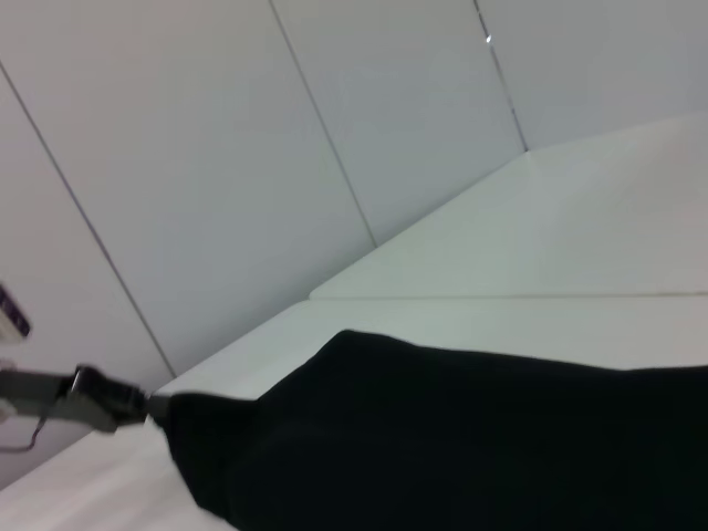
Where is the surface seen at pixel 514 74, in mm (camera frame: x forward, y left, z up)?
(1263, -289, 362)

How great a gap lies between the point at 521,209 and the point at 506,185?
0.622 ft

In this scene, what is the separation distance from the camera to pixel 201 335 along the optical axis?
992 mm

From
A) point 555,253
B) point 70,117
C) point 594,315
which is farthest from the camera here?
point 70,117

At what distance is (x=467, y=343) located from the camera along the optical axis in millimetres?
618

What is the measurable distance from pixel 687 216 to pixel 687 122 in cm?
43.0

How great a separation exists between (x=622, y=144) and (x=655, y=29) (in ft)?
0.58

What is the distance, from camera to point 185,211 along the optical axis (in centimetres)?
97.4

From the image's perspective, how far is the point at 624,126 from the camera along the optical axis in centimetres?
116.0

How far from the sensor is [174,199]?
96.5cm

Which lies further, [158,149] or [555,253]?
[158,149]

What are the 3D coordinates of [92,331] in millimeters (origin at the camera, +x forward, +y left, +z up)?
(911, 362, -86)

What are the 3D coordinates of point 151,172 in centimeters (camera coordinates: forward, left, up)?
(94.6, 29.4, 13.5)

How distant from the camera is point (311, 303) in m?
0.97

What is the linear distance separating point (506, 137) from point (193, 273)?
0.67 m

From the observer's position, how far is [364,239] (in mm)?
1137

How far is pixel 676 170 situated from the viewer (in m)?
0.85

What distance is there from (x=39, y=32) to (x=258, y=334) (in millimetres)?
484

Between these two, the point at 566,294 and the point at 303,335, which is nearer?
the point at 566,294

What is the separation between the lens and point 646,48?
1.06 meters

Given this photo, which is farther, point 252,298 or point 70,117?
point 252,298

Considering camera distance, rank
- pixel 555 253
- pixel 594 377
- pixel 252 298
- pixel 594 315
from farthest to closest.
pixel 252 298 → pixel 555 253 → pixel 594 315 → pixel 594 377

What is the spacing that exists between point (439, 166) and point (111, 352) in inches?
25.29
